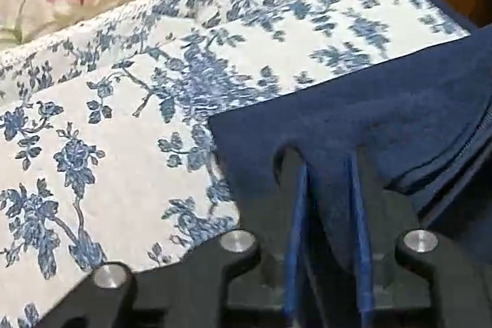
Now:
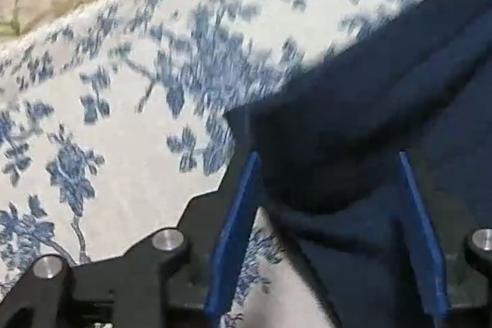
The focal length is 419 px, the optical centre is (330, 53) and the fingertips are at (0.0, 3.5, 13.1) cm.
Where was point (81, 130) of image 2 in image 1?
[85, 128]
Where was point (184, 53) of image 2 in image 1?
[177, 71]
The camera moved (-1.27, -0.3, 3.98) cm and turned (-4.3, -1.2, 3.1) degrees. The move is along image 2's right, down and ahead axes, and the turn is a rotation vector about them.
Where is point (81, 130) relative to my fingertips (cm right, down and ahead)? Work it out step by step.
Same point in image 1: (85, 128)
Lens distortion: too large to triangulate
Depth by eye ≈ 18.1 cm
Right of the camera ≈ -12.6 cm
Down from the camera ≈ 3.9 cm
From the fingertips = (right, down, depth) - fingertips = (-12.6, 3.9, 18.1) - (0.0, 3.5, 13.1) = (-12.6, 0.4, 5.0) cm
Between the fingers? no
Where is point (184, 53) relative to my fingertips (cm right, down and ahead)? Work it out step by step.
Same point in image 1: (177, 71)
Lens distortion: small
Without the rotation = (177, 71) rotated by (4.3, 1.2, -3.1) degrees = (187, 47)
Shift in y = 47 - 53 = -6 px, too small to triangulate
Depth by eye ≈ 22.3 cm
Right of the camera ≈ -8.2 cm
Down from the camera ≈ 0.0 cm
From the fingertips = (right, down, depth) - fingertips = (-8.2, 0.0, 22.3) - (0.0, 3.5, 13.1) = (-8.2, -3.5, 9.2) cm
Between the fingers? no
